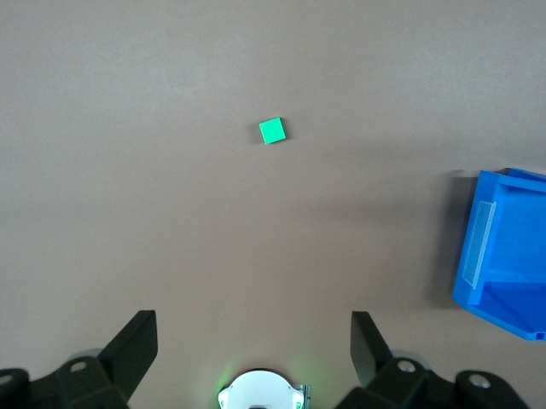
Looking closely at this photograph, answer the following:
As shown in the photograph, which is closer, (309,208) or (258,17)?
(258,17)

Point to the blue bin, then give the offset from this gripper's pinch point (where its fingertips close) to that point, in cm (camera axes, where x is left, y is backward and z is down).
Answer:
(502, 255), offset (-43.7, -44.9, 2.6)

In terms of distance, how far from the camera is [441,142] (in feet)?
1.849

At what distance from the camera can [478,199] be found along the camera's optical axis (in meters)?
0.553

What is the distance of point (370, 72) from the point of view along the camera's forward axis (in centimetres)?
53.5

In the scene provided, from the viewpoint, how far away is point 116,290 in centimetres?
66.2

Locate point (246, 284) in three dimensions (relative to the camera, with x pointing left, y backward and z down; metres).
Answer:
(0.057, -0.649, 0.150)

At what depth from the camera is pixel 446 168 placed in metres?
0.576

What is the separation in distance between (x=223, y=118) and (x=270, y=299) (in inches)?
14.08

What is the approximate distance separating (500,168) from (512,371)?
44.6cm

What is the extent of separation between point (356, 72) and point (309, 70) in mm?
77

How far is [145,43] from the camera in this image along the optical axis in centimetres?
53.2

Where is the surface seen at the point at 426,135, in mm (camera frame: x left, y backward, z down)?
(-257, -561, -125)

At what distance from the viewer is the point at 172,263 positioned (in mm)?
642

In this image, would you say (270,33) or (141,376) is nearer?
(141,376)

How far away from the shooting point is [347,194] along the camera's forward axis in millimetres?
594

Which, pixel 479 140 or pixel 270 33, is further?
pixel 479 140

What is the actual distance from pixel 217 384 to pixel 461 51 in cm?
78.9
